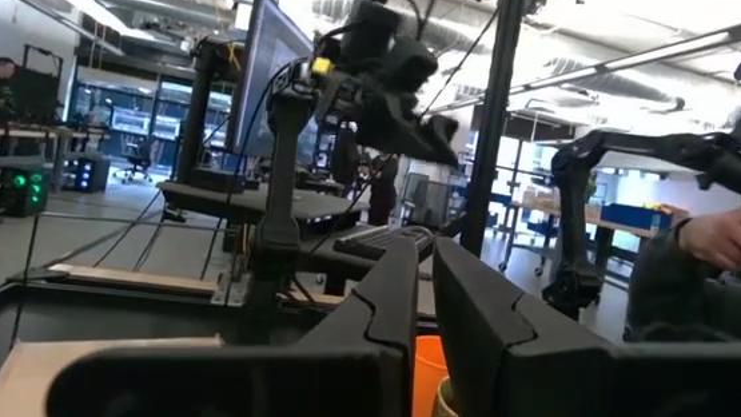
how far is the wooden board located at (14, 400) off the gripper centerline, left or right? A rough figure will do. Reply in plain English.
The left-right offset of the wooden board located at (14, 400) with respect to the end effector is 329 millimeters left.
Camera distance of the wooden board located at (14, 400)? A rough figure will do. Reply in plain English.
The wooden board located at (14, 400) lies at roughly 367 millimeters from the camera.
